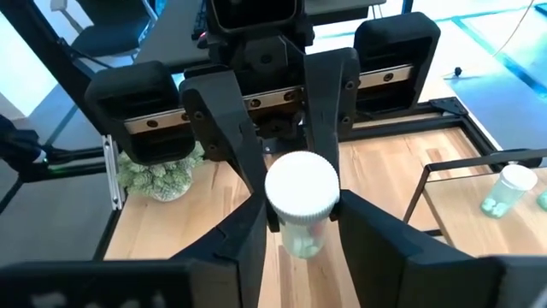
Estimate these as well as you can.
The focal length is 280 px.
**If a robot cleared objects in order of distance from the camera, nearest first, would the white cap located at 302,184 be cleared before the bottle located at 517,180?
A. yes
B. no**
A.

**Which statement about distance from the camera is true: the bottle located at 517,180 is nearer or the white cap located at 302,184 is nearer?
A. the bottle is nearer
B. the white cap is nearer**
B.

**To crop away whatever lies beyond the white cap located at 302,184, on the side opposite the bottle located at 517,180, which edge of the image would you trim, right or left?
A. right
B. left**
B.

